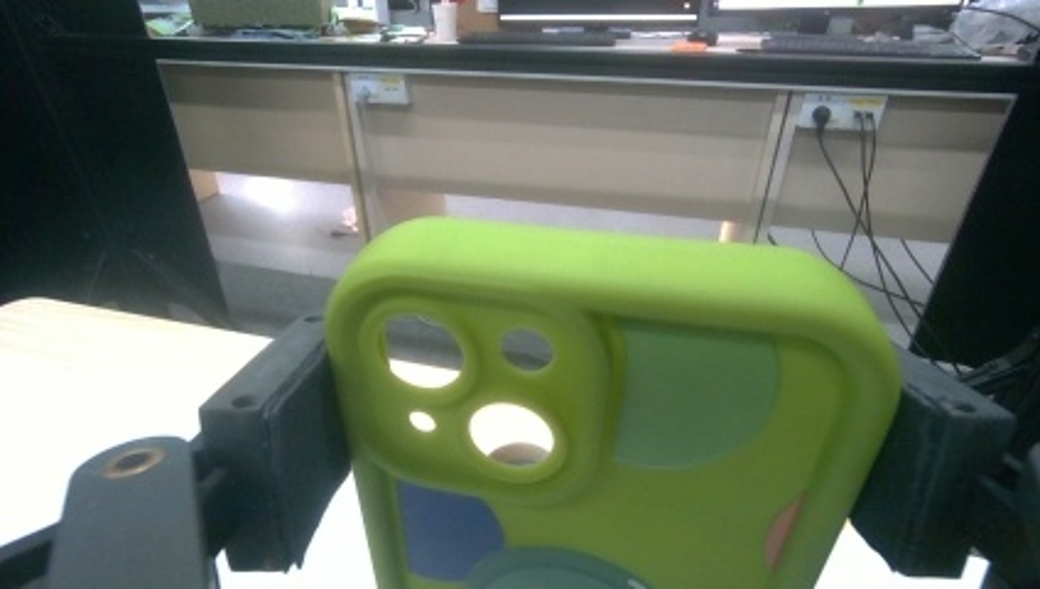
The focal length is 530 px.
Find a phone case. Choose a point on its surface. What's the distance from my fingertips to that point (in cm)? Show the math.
Where the fingertips would meet: pixel (562, 326), depth ≈ 11.2 cm
Phone case: pixel (636, 447), depth ≈ 7.8 cm
Forward = object depth - fingertip depth = 7.8 - 11.2 = -3.4 cm
Right of the fingertips ≈ 0.8 cm
Down from the fingertips ≈ 1.6 cm
Straight-line distance = √(forward² + right² + down²) = √((-3.4)² + 0.8² + 1.6²) = 3.8 cm
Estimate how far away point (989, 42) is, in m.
1.271
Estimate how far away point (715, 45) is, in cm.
140.8
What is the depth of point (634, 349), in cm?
7.2
